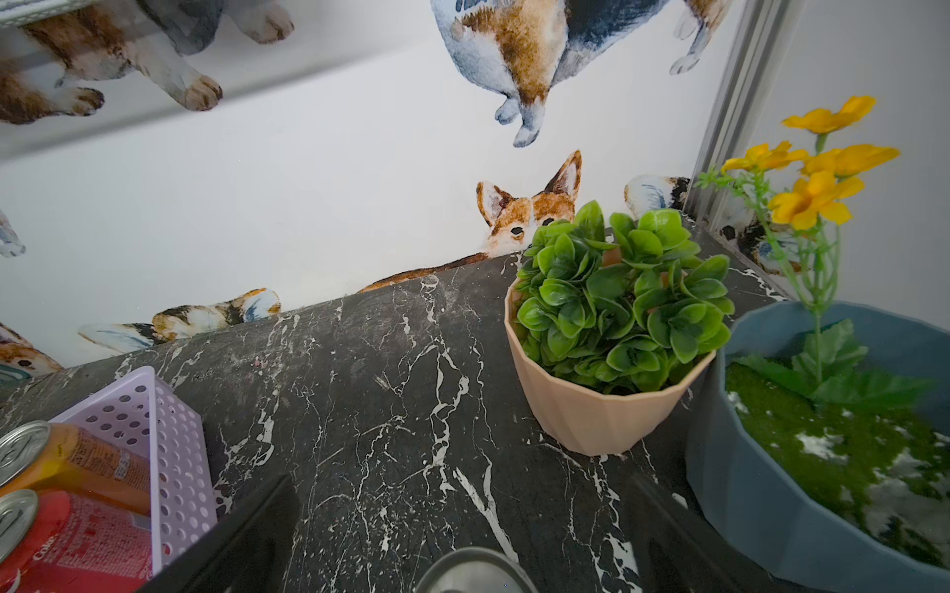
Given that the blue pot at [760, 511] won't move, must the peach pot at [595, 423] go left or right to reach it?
right
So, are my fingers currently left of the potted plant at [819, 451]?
yes
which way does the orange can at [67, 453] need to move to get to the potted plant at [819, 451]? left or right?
right
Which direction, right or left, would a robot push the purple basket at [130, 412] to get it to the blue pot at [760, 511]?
right
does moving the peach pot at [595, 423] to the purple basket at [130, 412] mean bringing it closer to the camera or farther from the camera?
farther
